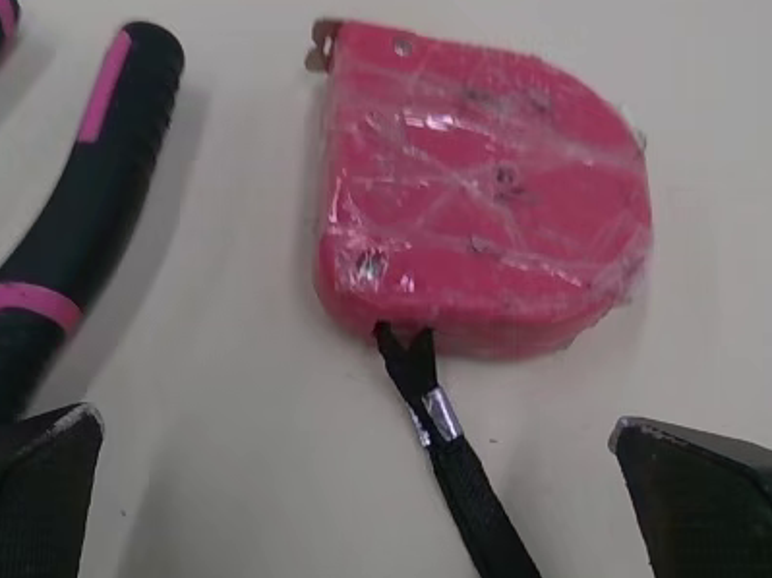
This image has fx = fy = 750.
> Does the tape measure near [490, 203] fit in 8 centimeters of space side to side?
yes
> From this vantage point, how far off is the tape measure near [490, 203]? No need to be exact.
Roughly 0.13 meters.
